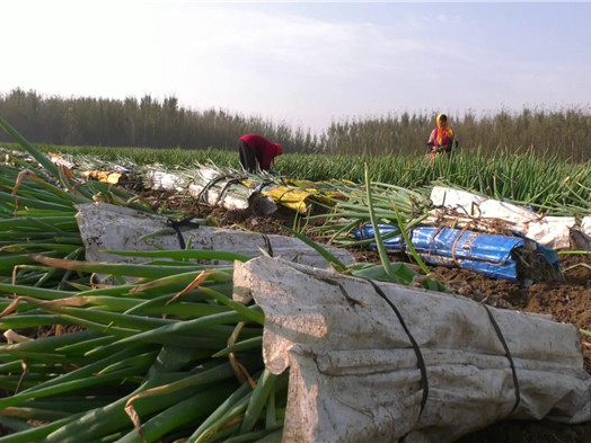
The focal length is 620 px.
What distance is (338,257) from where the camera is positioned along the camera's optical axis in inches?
104

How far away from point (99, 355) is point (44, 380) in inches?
7.9

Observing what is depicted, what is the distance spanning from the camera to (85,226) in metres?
2.20

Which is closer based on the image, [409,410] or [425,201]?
[409,410]

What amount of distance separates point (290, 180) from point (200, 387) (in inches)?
215

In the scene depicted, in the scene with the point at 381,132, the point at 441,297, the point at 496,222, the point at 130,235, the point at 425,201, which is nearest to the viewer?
the point at 441,297

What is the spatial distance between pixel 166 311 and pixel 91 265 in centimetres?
17

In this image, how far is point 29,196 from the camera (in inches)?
103

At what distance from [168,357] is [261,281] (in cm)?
24

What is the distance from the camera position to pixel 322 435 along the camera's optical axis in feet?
3.53

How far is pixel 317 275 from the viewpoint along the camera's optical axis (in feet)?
4.29

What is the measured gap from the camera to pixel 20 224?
231cm

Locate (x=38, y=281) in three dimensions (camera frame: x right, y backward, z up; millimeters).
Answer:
(-907, -2159, -211)

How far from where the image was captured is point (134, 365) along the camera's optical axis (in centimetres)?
124

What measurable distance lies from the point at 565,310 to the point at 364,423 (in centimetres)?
222

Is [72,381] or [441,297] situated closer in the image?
[72,381]

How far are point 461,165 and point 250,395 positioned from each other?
208 inches

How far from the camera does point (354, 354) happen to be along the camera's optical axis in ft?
3.95

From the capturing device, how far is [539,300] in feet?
10.6

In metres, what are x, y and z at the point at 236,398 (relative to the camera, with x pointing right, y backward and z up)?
(-0.11, -1.16, -0.33)

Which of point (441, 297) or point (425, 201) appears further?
point (425, 201)

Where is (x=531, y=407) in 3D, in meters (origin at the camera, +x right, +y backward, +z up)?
(0.60, -1.57, -0.47)

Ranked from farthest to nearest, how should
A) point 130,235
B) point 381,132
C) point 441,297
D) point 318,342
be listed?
1. point 381,132
2. point 130,235
3. point 441,297
4. point 318,342
